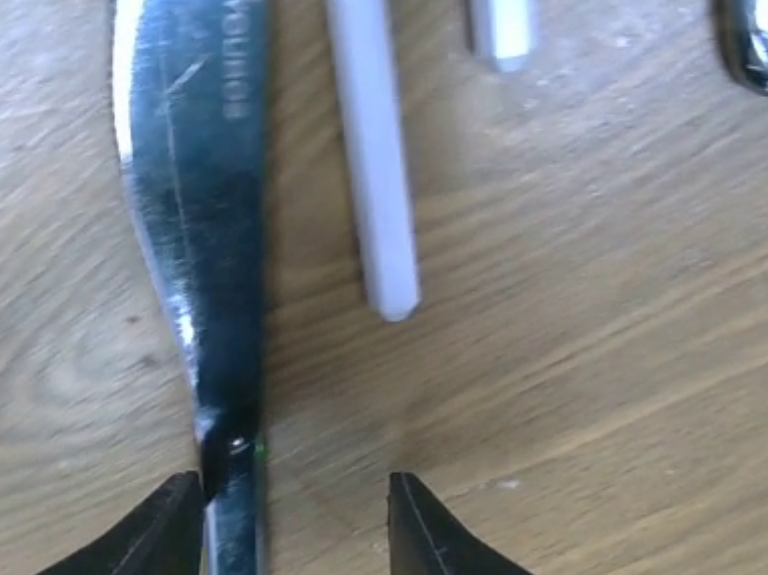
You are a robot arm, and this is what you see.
**In a Cartesian frame with y pointing up over the image, would subtracting the y of the white plastic handle at (370, 105) from the y of the silver knife at (204, 206) give a positive or negative number?**
Negative

**After mirroring the image left-to-right, which would appear higher, the silver knife at (204, 206) or the white plastic handle at (370, 105)?**
The white plastic handle

**If someone behind the camera can't find the white plastic handle at (370, 105), should I say check to the right or left of the silver knife at (204, 206)?**
Right

**A box must be placed so both the silver knife at (204, 206) and the white plastic handle at (370, 105) are to its left in the image. Which one should it sit just beside, the white plastic handle at (370, 105) or the silver knife at (204, 206)?**
The white plastic handle

